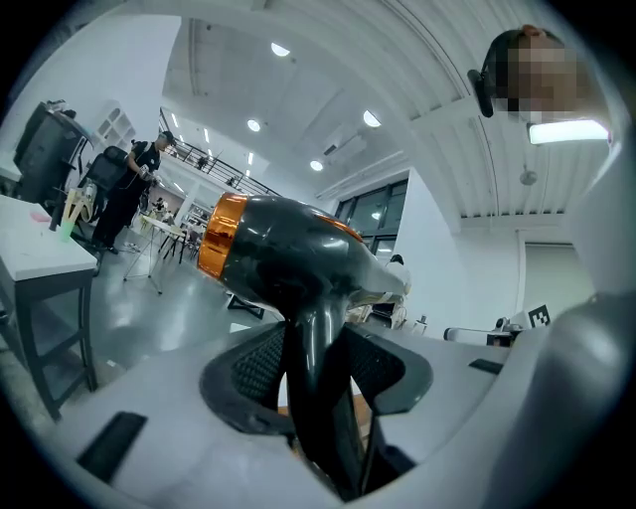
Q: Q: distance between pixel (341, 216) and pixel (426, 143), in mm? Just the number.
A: 5126
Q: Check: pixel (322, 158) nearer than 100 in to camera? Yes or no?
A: no
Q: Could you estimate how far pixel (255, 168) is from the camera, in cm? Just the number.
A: 680.8
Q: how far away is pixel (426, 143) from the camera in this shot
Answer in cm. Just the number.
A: 116.7
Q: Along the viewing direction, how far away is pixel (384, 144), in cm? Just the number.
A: 406.1
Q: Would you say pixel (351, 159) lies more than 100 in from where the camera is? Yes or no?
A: yes
